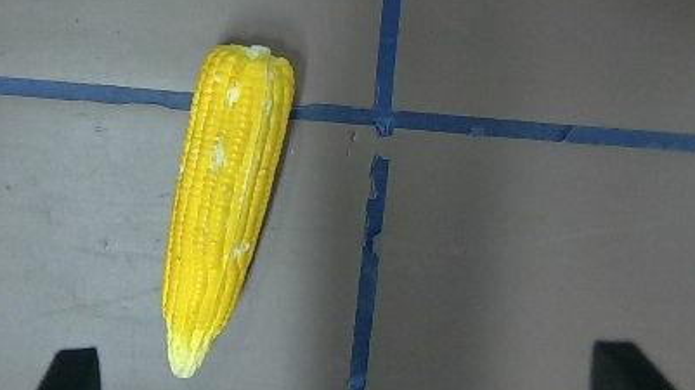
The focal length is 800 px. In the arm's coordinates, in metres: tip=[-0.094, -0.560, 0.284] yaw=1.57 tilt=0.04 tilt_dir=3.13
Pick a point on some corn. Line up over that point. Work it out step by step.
Corn: at (246, 85)
Where the gripper would land: (303, 141)
Error right in the picture ≈ -0.028 m
Error up in the picture ≈ 0.037 m
Picture right, in the arm's axes = (cos(yaw), sin(yaw)) = (cos(1.57), sin(1.57)) = (0.001, 1.000)
Picture up, in the arm's axes = (-sin(yaw), cos(yaw)) = (-1.000, 0.001)
Move = error right × picture right + error up × picture up = -0.028 × (0.001, 1.000) + 0.037 × (-1.000, 0.001) = (-0.037, -0.028) m
Goal = tip + move = (-0.094, -0.560) + (-0.037, -0.028) = (-0.131, -0.588) m
Length of the move = √((-0.037)² + (-0.028)²) = 0.046 m
Lined up before moving (within 0.02 m)? 0.046 ≥ 0.02, so no
